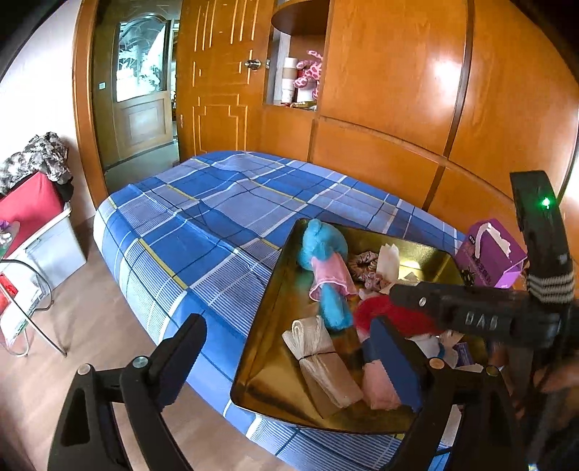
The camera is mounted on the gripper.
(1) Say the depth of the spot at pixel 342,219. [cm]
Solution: 43.7 centimeters
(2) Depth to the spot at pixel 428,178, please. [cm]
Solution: 48.7 centimeters
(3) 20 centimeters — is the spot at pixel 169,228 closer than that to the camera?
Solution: nope
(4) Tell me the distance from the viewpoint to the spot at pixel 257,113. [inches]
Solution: 42.7 inches
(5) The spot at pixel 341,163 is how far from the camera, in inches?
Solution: 24.6 inches
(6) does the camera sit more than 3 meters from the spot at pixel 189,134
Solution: nope
